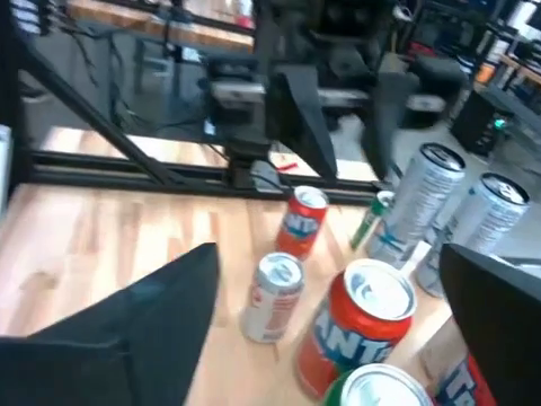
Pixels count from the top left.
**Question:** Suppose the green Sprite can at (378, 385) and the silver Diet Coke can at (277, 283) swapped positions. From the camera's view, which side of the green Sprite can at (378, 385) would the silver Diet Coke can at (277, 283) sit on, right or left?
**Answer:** Right

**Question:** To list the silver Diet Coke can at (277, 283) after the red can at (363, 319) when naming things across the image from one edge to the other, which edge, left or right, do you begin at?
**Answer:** Right

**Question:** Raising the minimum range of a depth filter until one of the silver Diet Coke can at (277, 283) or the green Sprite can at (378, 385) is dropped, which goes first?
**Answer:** The green Sprite can

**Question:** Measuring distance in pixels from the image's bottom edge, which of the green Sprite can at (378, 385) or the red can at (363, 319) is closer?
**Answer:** The green Sprite can

